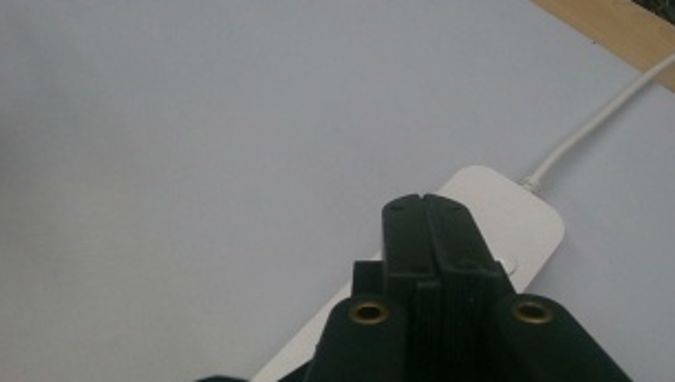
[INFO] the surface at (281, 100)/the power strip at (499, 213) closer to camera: the power strip at (499, 213)
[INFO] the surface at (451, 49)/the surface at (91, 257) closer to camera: the surface at (91, 257)
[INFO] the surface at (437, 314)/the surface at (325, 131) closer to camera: the surface at (437, 314)
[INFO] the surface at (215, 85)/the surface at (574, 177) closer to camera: the surface at (574, 177)
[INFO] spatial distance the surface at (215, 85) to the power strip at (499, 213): 22 cm
